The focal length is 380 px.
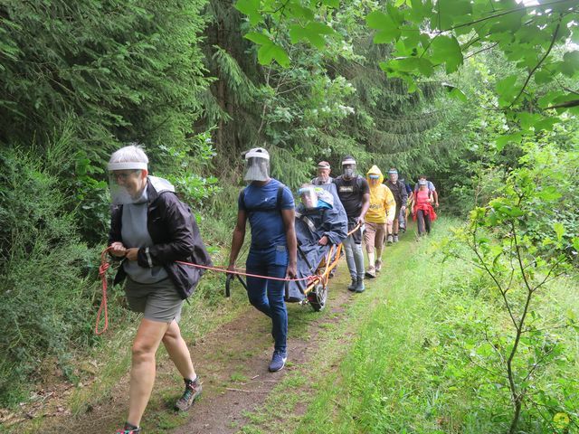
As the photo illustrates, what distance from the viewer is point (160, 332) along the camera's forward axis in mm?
3006

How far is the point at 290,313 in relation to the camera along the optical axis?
229 inches

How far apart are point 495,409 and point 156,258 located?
8.76 ft

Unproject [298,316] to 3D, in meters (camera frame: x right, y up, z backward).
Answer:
(0.13, -1.47, -5.71)

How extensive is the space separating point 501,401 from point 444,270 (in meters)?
4.13

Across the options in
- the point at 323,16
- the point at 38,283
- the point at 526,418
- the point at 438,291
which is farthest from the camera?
the point at 323,16

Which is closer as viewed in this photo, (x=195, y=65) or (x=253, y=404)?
(x=253, y=404)

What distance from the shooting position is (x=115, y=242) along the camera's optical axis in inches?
120

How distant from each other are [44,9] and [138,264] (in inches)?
117

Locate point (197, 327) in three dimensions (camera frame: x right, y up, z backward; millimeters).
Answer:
(-1201, -1450, -5035)

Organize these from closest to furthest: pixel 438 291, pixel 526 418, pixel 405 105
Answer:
pixel 526 418 < pixel 438 291 < pixel 405 105

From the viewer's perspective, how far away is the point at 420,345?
3.89 metres

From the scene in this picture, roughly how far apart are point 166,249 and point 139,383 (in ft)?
3.34

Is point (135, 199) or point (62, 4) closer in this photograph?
point (135, 199)

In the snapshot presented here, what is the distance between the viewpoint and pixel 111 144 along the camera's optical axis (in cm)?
448

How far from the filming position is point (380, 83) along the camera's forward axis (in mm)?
12438

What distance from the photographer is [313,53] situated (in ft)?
29.9

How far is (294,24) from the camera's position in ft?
6.43

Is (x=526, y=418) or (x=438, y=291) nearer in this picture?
(x=526, y=418)

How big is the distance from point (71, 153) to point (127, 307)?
196 cm

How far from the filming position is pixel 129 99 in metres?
4.61

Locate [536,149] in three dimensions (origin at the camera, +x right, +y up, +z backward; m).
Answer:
(5.55, 1.52, -8.66)

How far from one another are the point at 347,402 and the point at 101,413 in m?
2.14
